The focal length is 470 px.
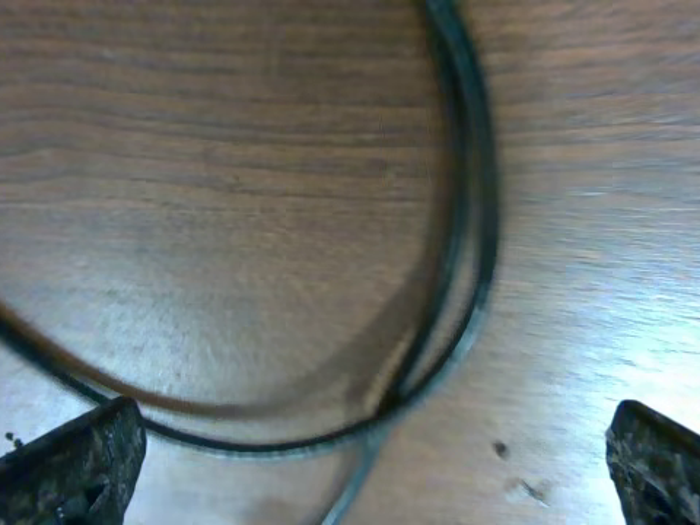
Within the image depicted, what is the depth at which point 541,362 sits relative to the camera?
0.136 m

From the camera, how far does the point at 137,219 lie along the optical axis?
0.142 m

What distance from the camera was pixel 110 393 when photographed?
0.568ft

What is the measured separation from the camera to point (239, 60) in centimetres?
11.8

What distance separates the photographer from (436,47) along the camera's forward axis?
108 mm

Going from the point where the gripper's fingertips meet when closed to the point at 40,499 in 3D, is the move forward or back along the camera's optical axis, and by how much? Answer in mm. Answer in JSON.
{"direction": "back", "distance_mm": 24}

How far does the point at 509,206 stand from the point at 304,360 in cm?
7.9

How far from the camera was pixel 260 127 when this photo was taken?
124 millimetres

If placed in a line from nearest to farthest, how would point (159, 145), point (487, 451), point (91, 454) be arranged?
1. point (91, 454)
2. point (159, 145)
3. point (487, 451)

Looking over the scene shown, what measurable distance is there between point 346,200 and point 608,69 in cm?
7.0

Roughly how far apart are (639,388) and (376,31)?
0.401 feet

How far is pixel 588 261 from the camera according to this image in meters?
0.121

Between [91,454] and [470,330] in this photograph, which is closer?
[91,454]

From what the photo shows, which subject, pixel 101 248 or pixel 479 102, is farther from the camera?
pixel 101 248

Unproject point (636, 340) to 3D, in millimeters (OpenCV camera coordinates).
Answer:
(80, 22, 127)

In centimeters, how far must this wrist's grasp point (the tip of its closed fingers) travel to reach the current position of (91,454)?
5.0

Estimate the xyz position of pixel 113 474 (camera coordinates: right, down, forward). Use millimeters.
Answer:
(-43, 39, 88)

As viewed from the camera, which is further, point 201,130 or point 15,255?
point 15,255

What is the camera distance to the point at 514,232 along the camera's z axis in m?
0.122

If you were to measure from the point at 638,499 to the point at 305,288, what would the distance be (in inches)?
3.71

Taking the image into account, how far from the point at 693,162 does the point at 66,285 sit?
182mm

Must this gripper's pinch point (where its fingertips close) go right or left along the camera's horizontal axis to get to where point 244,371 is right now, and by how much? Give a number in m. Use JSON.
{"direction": "left", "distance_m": 0.039}

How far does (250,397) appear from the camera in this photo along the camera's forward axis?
0.162 metres

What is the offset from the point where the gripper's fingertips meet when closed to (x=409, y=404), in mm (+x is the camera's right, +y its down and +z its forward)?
(14, 11, 56)

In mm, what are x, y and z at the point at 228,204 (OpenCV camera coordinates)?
(-34, -16, 134)

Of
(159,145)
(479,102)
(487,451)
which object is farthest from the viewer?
(487,451)

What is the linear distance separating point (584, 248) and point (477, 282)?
0.095ft
